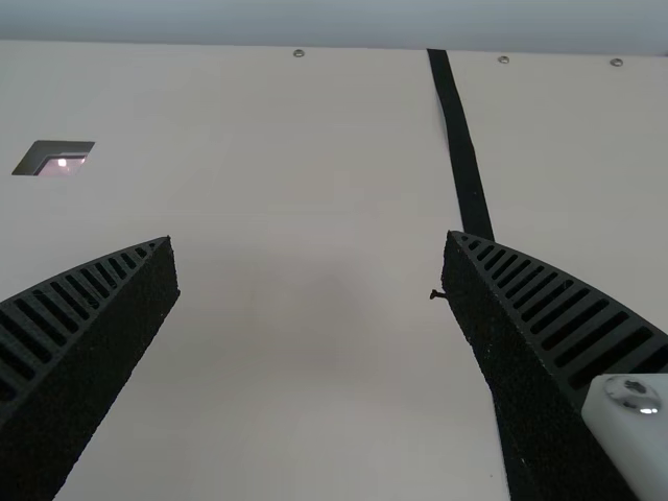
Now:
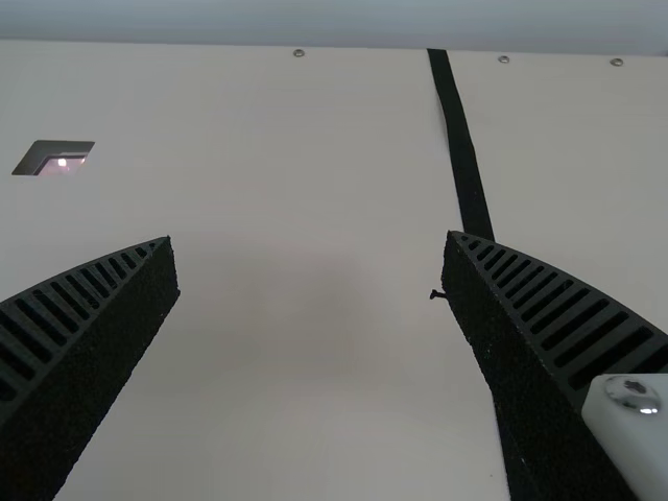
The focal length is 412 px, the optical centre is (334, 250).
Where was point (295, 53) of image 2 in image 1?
[295, 53]
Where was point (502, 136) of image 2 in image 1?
[502, 136]
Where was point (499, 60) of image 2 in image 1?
[499, 60]
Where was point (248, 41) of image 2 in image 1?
[248, 41]
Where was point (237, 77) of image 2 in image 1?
[237, 77]
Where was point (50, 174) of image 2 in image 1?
[50, 175]
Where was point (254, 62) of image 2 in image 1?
[254, 62]
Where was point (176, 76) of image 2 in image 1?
[176, 76]
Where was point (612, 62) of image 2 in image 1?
[611, 62]
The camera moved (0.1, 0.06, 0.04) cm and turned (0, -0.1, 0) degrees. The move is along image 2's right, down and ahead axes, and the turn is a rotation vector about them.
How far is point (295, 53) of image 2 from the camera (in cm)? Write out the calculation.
In image 1: (295, 53)
Lens distortion: small
With the camera's turn undone = (295, 53) rotated by (0, 0.1, 0) degrees = (296, 53)
Disparity in x = 296 - 295 = 1 px, too small to triangulate
Depth ≈ 51.7 cm
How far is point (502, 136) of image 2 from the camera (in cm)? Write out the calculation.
In image 1: (502, 136)
Lens distortion: small
With the camera's turn undone = (502, 136) rotated by (0, 0.1, 0) degrees = (503, 136)
Disparity in x = 503 - 502 = 1 px, too small to triangulate
Depth ≈ 41.7 cm
